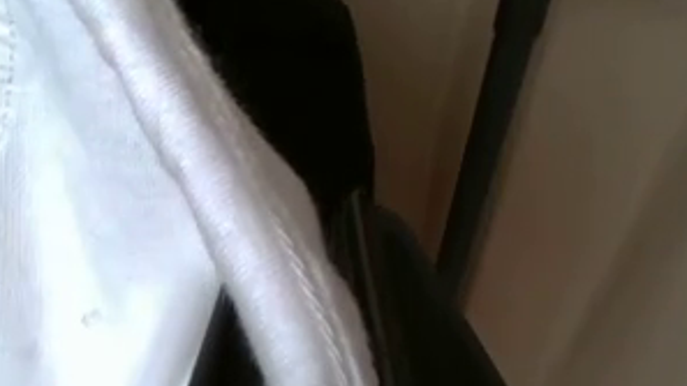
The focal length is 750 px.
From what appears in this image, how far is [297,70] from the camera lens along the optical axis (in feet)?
2.239

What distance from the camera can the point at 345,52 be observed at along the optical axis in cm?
70.1

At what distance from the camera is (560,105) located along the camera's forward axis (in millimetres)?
655

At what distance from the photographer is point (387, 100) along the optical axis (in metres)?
0.766

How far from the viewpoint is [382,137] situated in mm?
798

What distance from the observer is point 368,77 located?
75.5 centimetres

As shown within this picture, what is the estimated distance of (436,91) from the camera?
722mm
